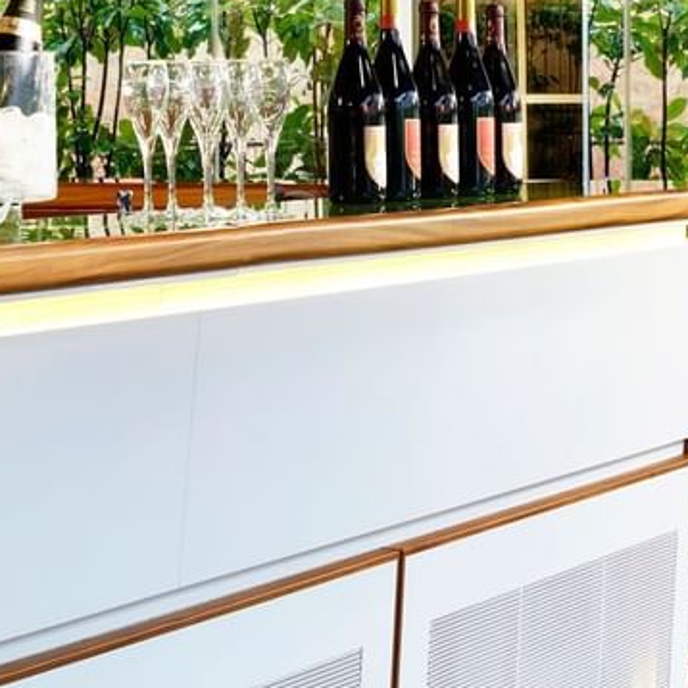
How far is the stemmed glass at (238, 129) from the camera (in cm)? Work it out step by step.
Edge pixels: (234, 59), (240, 217)
Real span ≈ 23.2 cm
Span in pixels = √((240 − 234)² + (217 − 59)²) = 158 px
Focal length ≈ 2280 px
Depth = focal length × real span / span in pixels = 2280 × 23.2 / 158 = 334.8 cm
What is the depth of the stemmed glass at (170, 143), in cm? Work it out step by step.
Edge pixels: (187, 60), (169, 223)
Real span ≈ 23.3 cm
Span in pixels = √((187 − 169)² + (223 − 60)²) = 164 px
Depth = focal length × real span / span in pixels = 2280 × 23.3 / 164 = 323.9 cm
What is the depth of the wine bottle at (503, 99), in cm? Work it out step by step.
Edge pixels: (495, 2), (513, 198)
Real span ≈ 35.8 cm
Span in pixels = √((513 − 495)² + (198 − 2)²) = 197 px
Depth = focal length × real span / span in pixels = 2280 × 35.8 / 197 = 414.3 cm
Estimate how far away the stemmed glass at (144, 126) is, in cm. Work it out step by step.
Edge pixels: (162, 61), (146, 230)
Real span ≈ 24.1 cm
Span in pixels = √((162 − 146)² + (230 − 61)²) = 170 px
Depth = focal length × real span / span in pixels = 2280 × 24.1 / 170 = 323.2 cm
